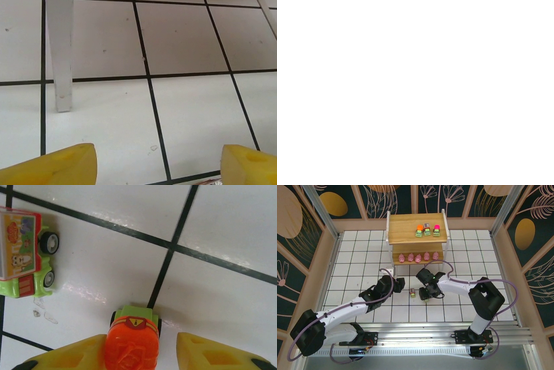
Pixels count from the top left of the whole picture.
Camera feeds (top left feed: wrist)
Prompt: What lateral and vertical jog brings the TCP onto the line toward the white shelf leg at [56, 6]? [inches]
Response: Left 1.8 in, up 1.7 in.

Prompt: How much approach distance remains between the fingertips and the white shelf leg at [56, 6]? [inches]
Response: Approx. 1.8 in.

